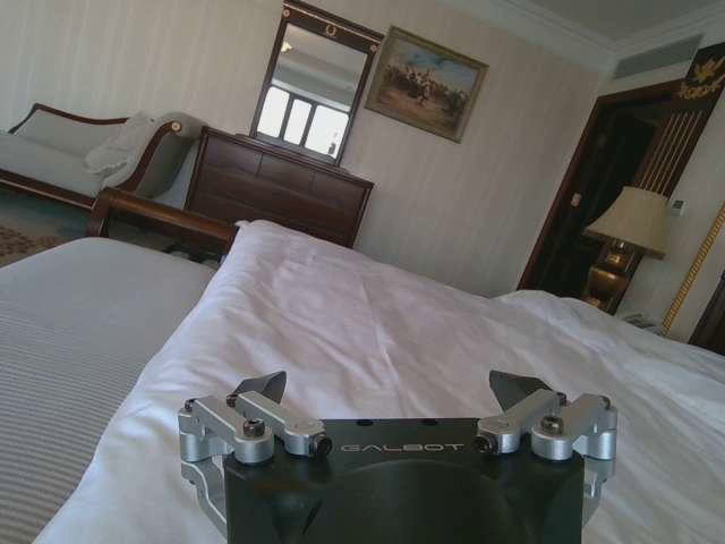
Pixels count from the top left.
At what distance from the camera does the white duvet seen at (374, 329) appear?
0.84 metres.
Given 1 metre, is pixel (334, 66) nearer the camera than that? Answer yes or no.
No.
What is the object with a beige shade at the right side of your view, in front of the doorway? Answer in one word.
Lamp
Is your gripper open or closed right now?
My gripper is open, with its two fingers spread wide apart.
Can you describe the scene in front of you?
I'm looking across a bed with white bedding in a tilted view of a bedroom. Behind it are a chaise longue, a dark wooden dresser with a mirror above it, and a framed painting on a pale wall. To the right there is a table lamp with a beige shade near a dark doorway.
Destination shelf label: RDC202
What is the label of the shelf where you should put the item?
The shelf label is RDC202.
